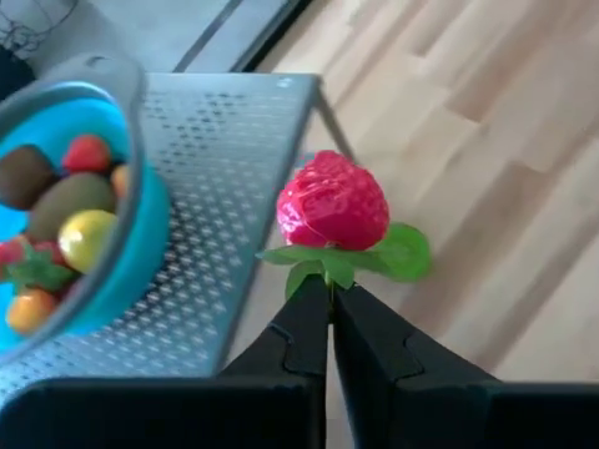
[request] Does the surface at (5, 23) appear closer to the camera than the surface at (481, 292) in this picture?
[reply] no
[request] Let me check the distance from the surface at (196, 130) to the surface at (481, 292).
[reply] about 0.268 m
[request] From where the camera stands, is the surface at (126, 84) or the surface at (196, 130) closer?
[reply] the surface at (126, 84)
